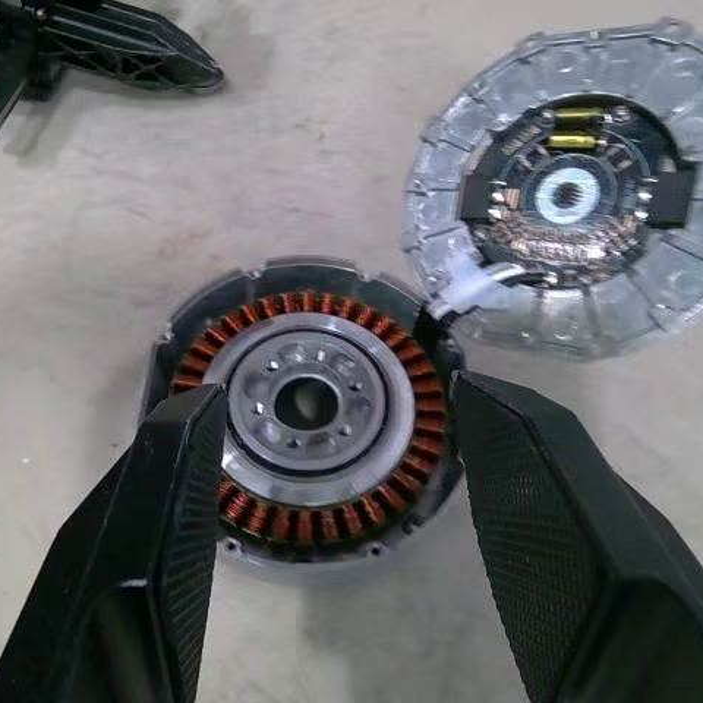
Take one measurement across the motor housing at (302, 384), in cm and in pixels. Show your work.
Physical span ~ 9.2 cm
Edges: (237, 273), (396, 546)
Span in pixels = sqrt((396 - 237)**2 + (546 - 273)**2) = 316 px
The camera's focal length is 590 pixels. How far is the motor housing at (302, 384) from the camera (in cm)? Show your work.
Depth = focal length * physical span / span in pixels = 590 * 9.2 / 316 = 17.2 cm
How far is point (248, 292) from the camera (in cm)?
18.3
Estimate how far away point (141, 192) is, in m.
0.24
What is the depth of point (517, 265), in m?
0.16
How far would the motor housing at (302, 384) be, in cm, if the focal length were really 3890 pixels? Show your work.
Depth = focal length * physical span / span in pixels = 3890 * 9.2 / 316 = 113.3 cm
